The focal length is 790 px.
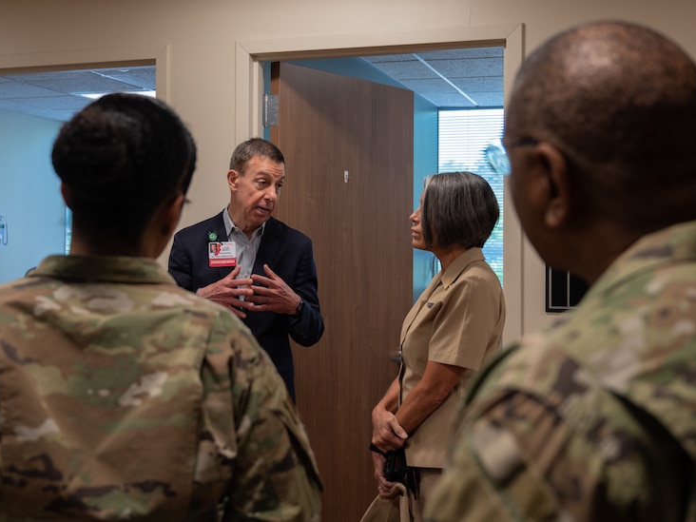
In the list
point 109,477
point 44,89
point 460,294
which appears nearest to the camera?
point 109,477

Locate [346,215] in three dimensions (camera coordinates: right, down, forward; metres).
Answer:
(-0.01, -0.21, 3.58)

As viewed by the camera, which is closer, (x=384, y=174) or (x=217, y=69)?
(x=217, y=69)

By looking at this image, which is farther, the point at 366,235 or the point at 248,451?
the point at 366,235

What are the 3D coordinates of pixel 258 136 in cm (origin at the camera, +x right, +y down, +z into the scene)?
(-36, -51, 322)

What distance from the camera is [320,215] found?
347 centimetres

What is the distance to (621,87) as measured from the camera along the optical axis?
0.70 m

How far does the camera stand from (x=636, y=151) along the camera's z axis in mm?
692

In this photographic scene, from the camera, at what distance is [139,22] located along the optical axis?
10.8ft

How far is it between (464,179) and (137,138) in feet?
4.63

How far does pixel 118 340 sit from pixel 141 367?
45mm

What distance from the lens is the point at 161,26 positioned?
10.7ft

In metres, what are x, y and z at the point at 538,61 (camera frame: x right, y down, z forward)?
(0.19, -0.19, 0.77)

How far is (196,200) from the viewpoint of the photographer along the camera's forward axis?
3203 millimetres

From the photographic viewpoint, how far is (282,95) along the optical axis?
3.27 meters

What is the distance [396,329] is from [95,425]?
2.79 m

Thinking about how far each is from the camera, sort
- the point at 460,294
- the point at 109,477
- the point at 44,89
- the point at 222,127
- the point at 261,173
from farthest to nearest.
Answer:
the point at 44,89
the point at 222,127
the point at 261,173
the point at 460,294
the point at 109,477

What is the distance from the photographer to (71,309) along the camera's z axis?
102 centimetres

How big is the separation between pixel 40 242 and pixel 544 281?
21.0ft

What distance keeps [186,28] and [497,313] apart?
6.01 feet

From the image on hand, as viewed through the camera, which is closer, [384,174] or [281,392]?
[281,392]

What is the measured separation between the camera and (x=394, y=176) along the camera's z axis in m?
3.89

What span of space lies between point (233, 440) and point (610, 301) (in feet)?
1.89
